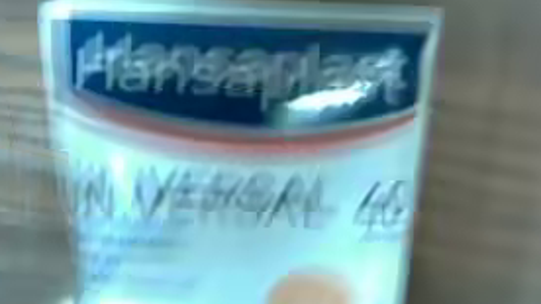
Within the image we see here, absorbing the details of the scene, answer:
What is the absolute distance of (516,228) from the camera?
0.18 meters

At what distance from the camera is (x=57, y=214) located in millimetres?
180

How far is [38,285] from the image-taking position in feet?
0.60

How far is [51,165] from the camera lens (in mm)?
177

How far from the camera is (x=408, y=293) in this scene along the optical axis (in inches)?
7.25

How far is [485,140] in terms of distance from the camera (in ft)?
0.58

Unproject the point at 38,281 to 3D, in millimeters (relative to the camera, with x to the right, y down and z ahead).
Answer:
(-70, 39, 182)

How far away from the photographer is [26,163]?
0.581ft

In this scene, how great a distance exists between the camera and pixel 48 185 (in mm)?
178

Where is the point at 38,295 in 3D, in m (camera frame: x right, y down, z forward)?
(-0.070, 0.043, 0.183)

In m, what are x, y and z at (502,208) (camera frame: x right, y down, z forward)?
(0.062, 0.016, 0.181)

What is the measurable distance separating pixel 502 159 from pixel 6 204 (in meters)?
0.14

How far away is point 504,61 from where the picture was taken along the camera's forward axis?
175 millimetres
